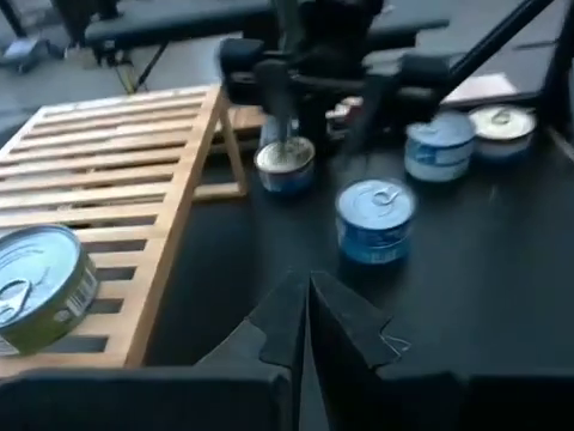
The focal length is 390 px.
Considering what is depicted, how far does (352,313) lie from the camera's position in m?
0.078

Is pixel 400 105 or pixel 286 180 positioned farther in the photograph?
pixel 286 180

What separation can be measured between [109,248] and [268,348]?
0.921ft

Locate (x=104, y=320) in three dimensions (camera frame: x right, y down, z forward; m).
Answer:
(-0.117, 0.067, 0.242)

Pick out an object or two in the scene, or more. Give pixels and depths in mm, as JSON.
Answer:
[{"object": "can", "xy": [284, 164], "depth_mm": 552}]

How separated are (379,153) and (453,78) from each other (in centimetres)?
14.4

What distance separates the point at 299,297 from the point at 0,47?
5.086 metres

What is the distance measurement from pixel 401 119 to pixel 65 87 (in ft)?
11.846

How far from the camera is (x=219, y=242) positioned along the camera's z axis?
1.689 ft

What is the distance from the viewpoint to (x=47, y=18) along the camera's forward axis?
3.792 m

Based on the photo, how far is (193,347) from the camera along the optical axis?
40.6 cm

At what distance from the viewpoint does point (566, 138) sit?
569 millimetres

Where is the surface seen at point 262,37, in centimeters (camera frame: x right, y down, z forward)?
(-5.5, -39.2, 85.4)

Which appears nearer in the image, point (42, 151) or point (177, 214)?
point (177, 214)

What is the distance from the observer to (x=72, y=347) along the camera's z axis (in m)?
0.234

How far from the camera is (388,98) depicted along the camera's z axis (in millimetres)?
324

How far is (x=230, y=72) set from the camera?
34.2 cm

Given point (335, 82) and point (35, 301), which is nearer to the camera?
point (35, 301)
